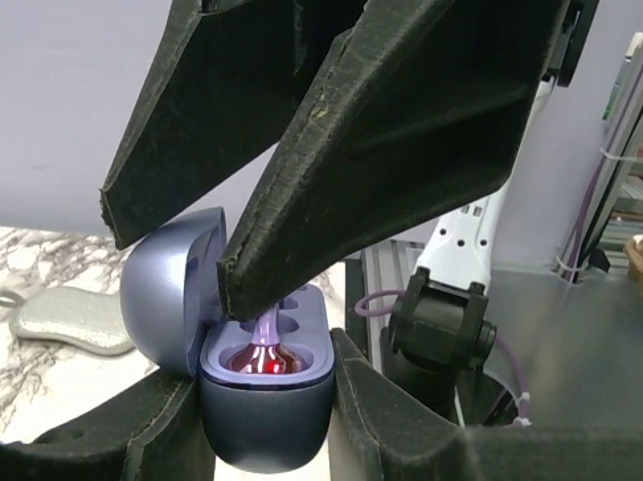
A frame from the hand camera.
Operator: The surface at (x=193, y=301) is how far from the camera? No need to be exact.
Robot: 4 inches
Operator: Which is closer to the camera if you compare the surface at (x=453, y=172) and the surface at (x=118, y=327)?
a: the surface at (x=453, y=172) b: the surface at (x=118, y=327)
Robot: a: the surface at (x=453, y=172)
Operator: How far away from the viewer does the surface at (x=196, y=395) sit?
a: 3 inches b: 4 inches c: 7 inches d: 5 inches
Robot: b: 4 inches
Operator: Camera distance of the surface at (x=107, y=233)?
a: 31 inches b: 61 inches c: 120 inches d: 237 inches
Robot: a: 31 inches
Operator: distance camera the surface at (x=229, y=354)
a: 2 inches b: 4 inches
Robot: b: 4 inches
